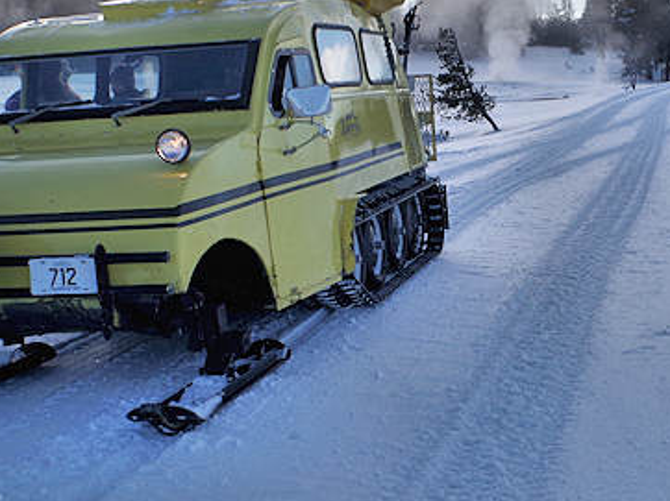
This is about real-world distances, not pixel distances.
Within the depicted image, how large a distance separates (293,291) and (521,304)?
213cm

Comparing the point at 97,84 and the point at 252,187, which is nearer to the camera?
the point at 252,187

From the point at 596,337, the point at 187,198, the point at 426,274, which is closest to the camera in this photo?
the point at 187,198

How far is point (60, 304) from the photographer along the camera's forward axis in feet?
16.5

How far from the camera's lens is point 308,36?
6.74m

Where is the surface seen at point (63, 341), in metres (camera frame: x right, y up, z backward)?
(-2.06, -0.70, -6.94)

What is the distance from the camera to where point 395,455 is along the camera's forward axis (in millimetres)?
4363

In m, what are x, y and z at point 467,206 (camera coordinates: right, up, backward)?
(2.03, 0.68, -12.59)

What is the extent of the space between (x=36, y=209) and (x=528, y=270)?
4724 millimetres

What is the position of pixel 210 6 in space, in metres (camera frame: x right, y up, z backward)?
(-0.94, 1.90, -6.71)

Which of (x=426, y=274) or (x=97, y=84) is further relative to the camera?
(x=426, y=274)

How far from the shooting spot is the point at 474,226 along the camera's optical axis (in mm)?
10848

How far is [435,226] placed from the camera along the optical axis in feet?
30.6

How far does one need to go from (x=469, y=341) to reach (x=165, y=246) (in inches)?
95.5

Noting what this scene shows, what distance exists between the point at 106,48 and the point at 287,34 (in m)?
1.32

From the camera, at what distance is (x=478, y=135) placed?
28.7 metres

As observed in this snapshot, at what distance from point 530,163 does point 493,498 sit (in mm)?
14290

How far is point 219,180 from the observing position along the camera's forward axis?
5.12 meters

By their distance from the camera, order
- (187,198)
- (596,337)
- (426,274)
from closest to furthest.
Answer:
1. (187,198)
2. (596,337)
3. (426,274)

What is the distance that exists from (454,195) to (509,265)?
18.0 feet

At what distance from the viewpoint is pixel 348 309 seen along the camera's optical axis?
737 centimetres

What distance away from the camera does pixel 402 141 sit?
8.89 m

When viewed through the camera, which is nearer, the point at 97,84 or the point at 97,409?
the point at 97,409
